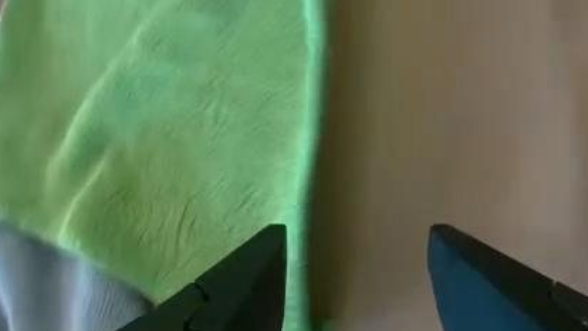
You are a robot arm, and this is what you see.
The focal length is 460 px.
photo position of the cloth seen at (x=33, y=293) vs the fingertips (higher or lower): lower
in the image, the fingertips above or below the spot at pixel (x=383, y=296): above
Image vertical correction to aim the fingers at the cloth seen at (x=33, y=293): down
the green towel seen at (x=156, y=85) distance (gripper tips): 5 inches
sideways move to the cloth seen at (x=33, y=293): 6 inches to the left
